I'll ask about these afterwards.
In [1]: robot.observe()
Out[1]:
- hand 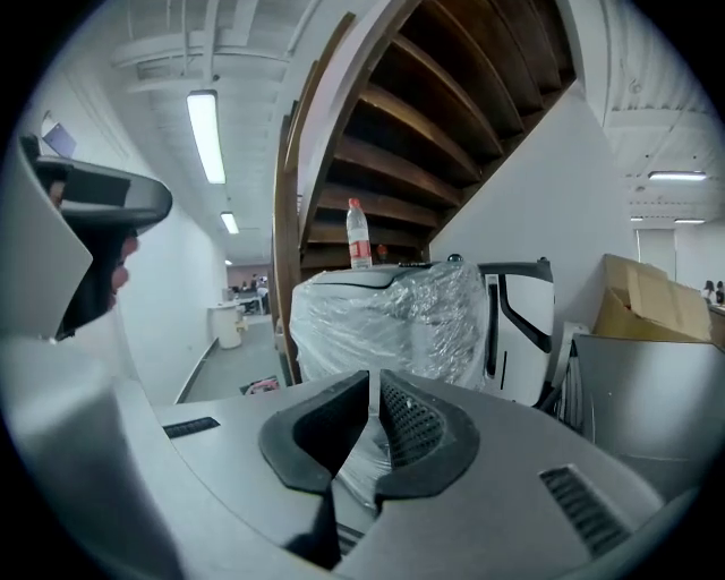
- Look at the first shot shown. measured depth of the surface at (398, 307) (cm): 30
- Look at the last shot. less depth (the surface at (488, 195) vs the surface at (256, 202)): surface at (488, 195)
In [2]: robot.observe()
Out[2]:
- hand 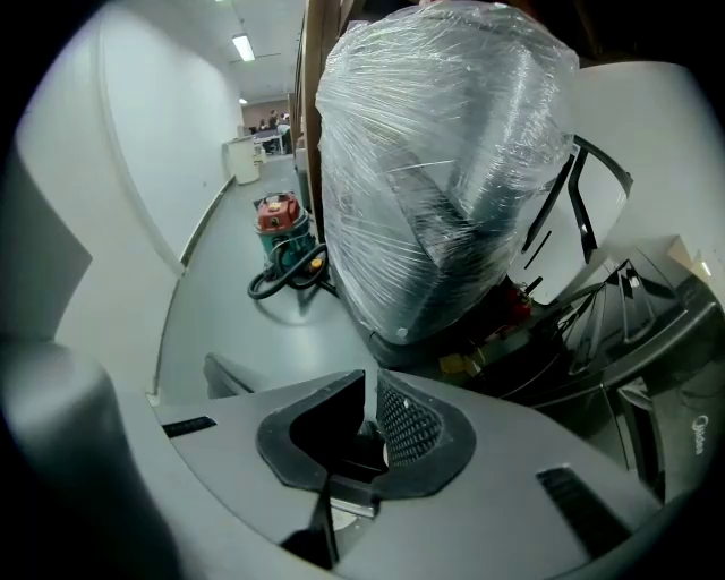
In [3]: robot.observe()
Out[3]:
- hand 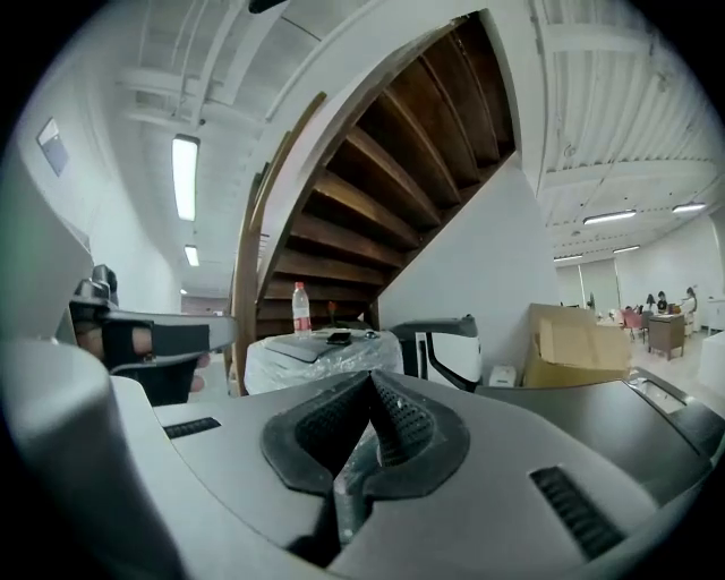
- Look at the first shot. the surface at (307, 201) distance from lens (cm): 82
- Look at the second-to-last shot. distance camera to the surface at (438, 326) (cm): 52
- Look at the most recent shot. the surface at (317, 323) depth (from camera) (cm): 162
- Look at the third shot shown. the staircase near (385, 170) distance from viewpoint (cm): 78
